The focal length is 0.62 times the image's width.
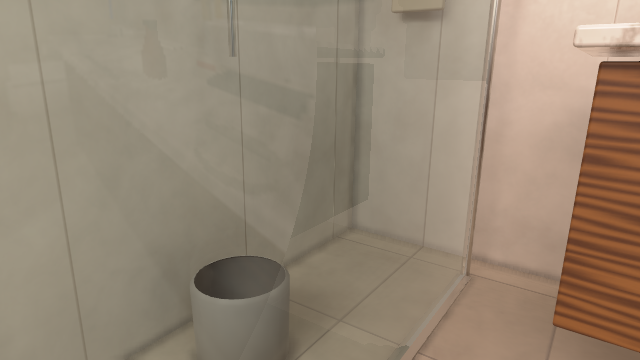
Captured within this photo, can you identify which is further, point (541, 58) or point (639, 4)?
point (541, 58)

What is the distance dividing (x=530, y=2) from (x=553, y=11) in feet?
0.289

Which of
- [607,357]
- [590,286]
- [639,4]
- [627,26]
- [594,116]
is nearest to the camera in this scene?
[627,26]

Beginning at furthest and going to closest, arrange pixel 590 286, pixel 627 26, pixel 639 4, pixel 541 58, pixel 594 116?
pixel 541 58
pixel 639 4
pixel 590 286
pixel 594 116
pixel 627 26

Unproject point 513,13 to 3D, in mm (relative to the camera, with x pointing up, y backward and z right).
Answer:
(632, -1572, 734)

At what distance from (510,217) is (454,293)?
0.433 meters

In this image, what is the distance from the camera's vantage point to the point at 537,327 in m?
1.374

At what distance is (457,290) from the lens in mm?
1582

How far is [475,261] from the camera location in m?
1.841

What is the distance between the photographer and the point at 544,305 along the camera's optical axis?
4.931 feet

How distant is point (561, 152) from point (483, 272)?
0.570 m

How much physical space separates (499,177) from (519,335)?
0.653 meters

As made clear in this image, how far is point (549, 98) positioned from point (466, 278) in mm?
765

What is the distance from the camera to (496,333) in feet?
4.396

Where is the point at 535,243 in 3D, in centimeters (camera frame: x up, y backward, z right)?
(-26.0, -169.8, 88.3)

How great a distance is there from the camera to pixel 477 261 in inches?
72.48

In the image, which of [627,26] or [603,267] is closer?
[627,26]

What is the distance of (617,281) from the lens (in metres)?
0.761

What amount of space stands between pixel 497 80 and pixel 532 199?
1.636 ft

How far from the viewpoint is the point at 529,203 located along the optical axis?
5.509 feet

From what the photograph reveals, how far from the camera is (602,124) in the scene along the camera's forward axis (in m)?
0.724

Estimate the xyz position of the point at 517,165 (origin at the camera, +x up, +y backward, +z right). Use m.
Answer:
(0.059, -1.675, 0.799)

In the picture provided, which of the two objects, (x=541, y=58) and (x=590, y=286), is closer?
(x=590, y=286)
